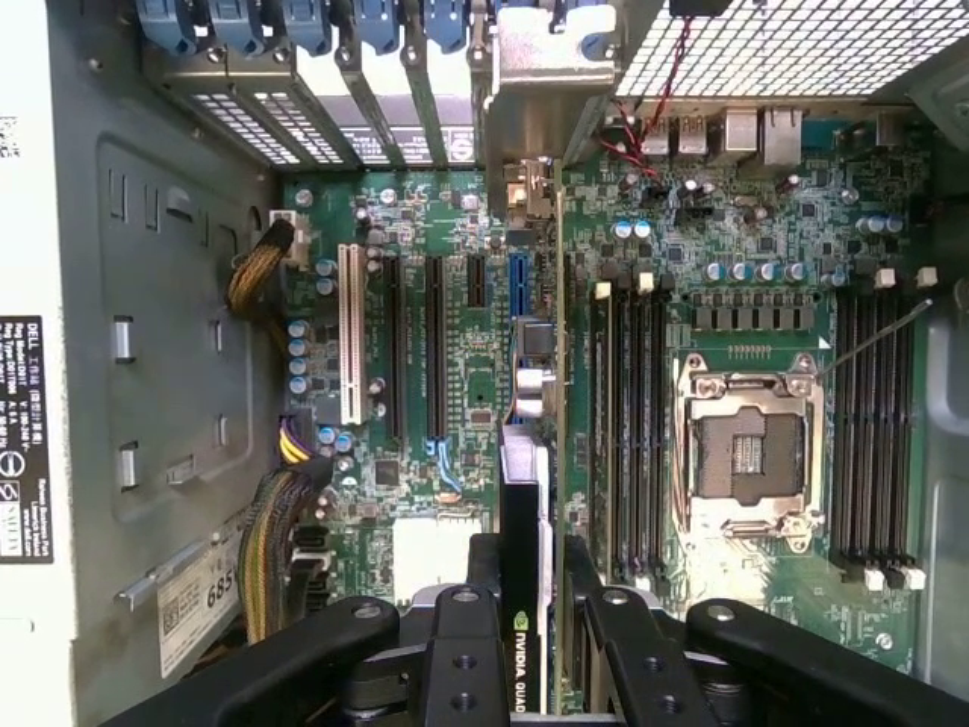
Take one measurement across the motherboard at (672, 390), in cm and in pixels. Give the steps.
Real size ≈ 31.6 cm
Edge pixels: (287, 379), (920, 398)
Apparent size = √((920 - 287)² + (398 - 379)²) = 633 px
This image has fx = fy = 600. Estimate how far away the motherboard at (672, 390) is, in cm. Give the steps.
Depth = focal length · real size / apparent size = 600 · 31.6 / 633 = 30.0 cm
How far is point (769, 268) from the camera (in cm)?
28.8
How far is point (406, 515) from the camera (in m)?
0.30
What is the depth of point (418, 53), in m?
0.18
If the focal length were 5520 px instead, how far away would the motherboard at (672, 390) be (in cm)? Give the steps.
Depth = focal length · real size / apparent size = 5520 · 31.6 / 633 = 275.6 cm
